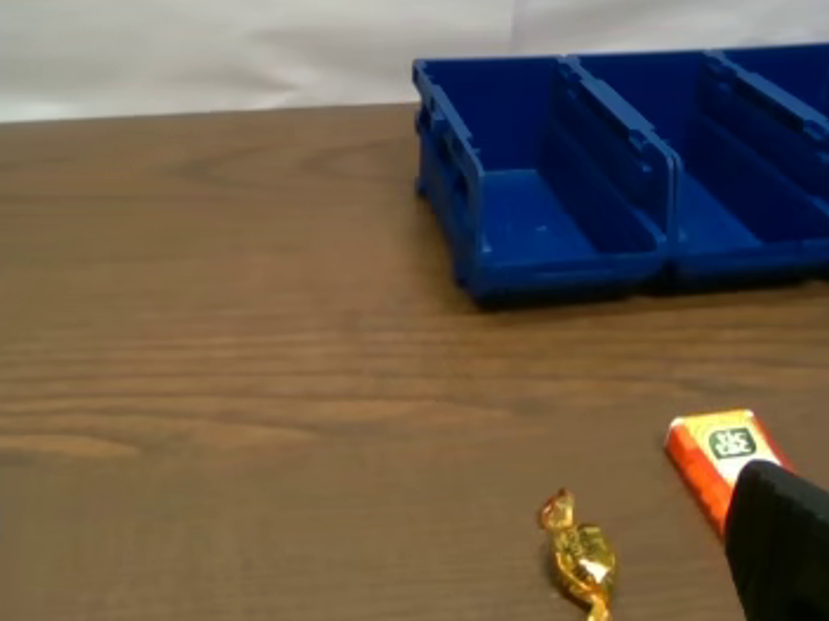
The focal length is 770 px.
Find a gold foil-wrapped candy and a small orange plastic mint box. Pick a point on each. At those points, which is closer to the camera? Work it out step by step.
Gold foil-wrapped candy: pixel (582, 551), depth: about 26.2 cm
Small orange plastic mint box: pixel (719, 438), depth: about 30.0 cm
Compare the depths: 26.2 < 30.0
Answer: gold foil-wrapped candy
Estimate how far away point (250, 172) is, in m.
0.526
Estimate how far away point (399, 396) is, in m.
0.342
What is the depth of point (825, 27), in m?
0.621
